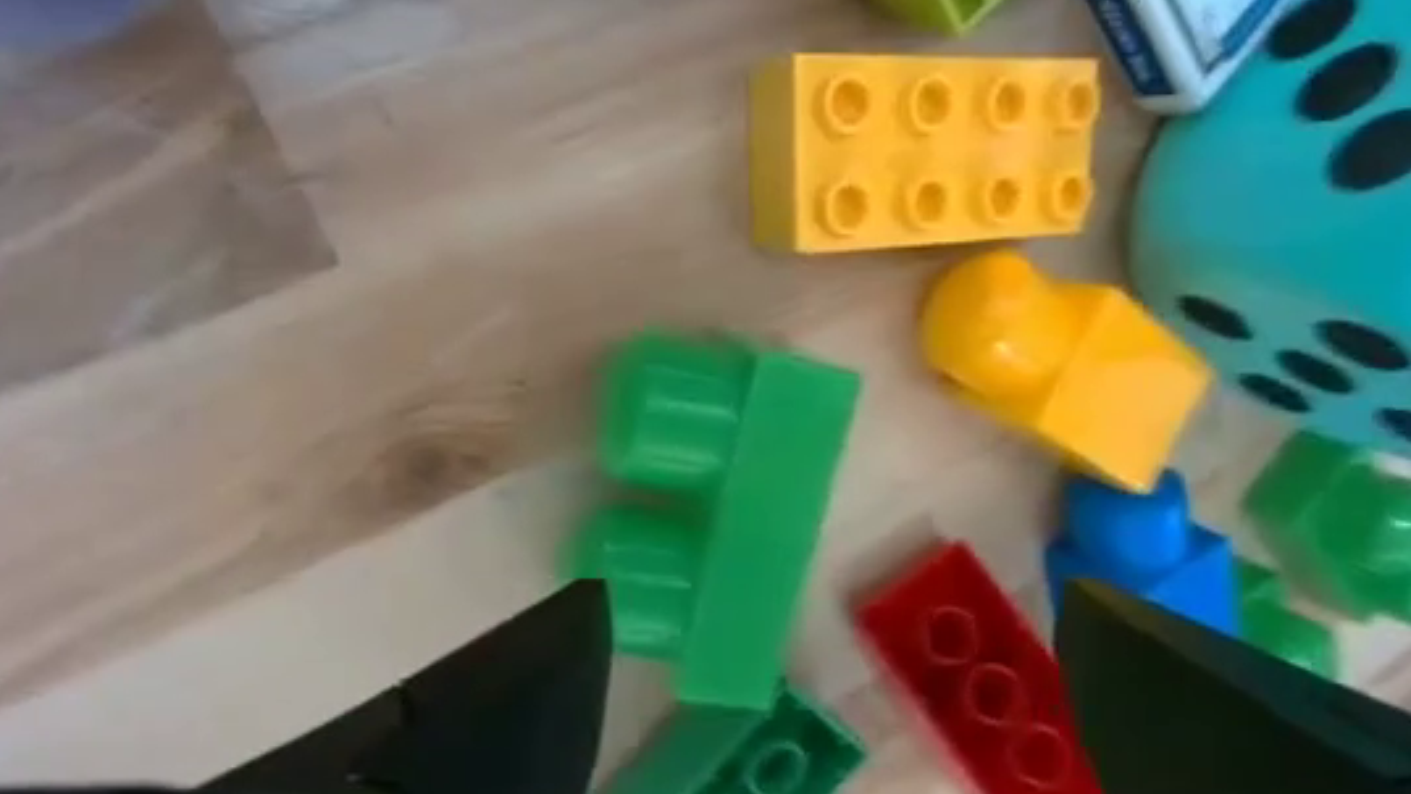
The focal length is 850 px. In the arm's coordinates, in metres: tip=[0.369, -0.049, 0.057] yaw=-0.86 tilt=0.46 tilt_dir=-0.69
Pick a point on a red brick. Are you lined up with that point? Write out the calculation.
Red brick: pixel (989, 700)
Going straight down, the gripper lands at: (733, 530)
Offset right in the image ≈ 0.066 m
Offset up in the image ≈ -0.054 m
Image right, in the arm's axes = (cos(yaw), sin(yaw)) = (cos(-0.86), sin(-0.86)) = (0.652, -0.758)
Image up, in the arm's axes = (-sin(yaw), cos(yaw)) = (0.758, 0.652)
Move = offset right × image right + offset up × image up = 0.066 × (0.652, -0.758) + (-0.054) × (0.758, 0.652) = (0.002, -0.085) m
Target = tip + move = (0.369, -0.049) + (0.002, -0.085) = (0.371, -0.134) m
Distance to move = √(0.002² + (-0.085)²) = 0.085 m
Lined up (within 0.02 m)? 0.085 ≥ 0.02, so no
